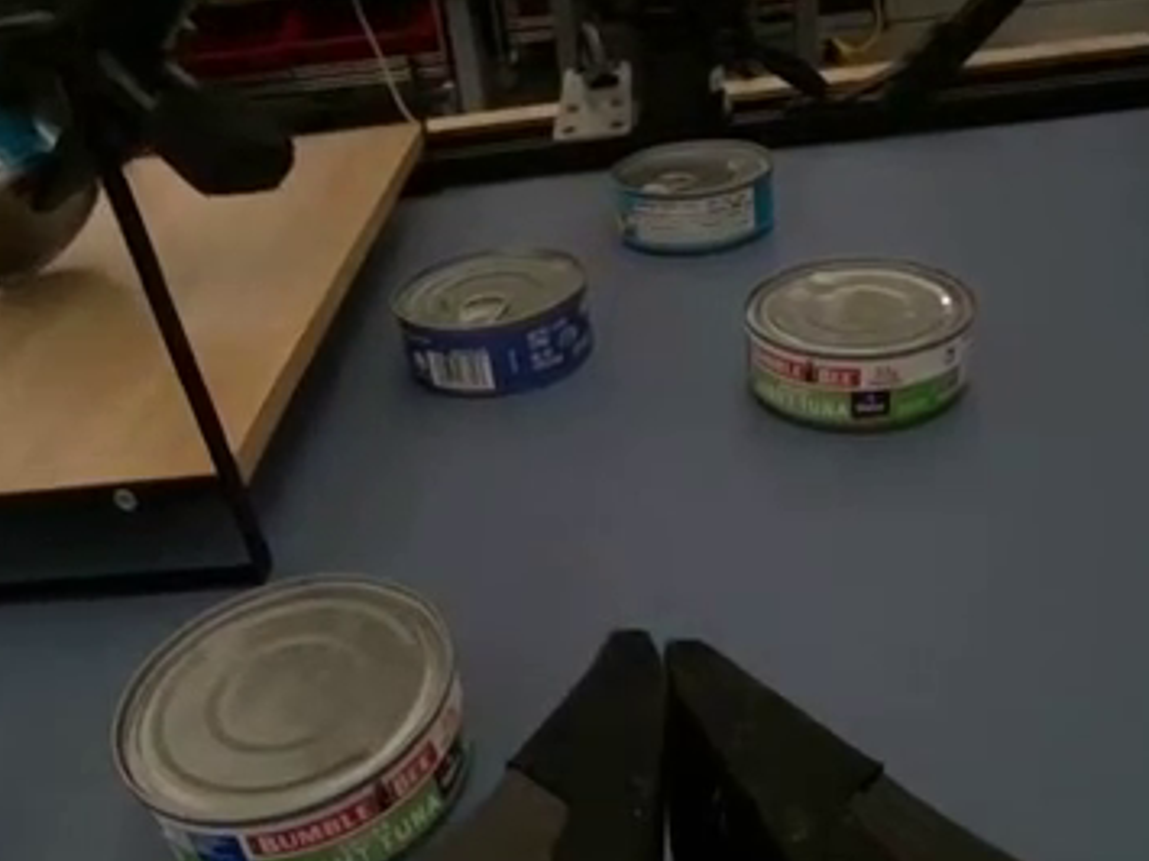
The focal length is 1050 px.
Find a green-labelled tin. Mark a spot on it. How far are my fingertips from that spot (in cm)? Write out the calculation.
Where the fingertips would meet: at (675, 696), depth ≈ 11.0 cm
Green-labelled tin: at (292, 736), depth ≈ 24.9 cm
Ahead = object depth - fingertip depth = 24.9 - 11.0 = 13.9 cm
Right of the fingertips ≈ -7.8 cm
Down from the fingertips ≈ 3.4 cm
Straight-line distance = √(ahead² + right² + down²) = √(13.9² + (-7.8)² + 3.4²) = 16.3 cm
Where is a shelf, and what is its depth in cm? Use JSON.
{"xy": [59, 373], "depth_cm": 41.1}
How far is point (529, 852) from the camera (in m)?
0.063
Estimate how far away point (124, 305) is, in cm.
46.2
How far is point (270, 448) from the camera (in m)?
0.428
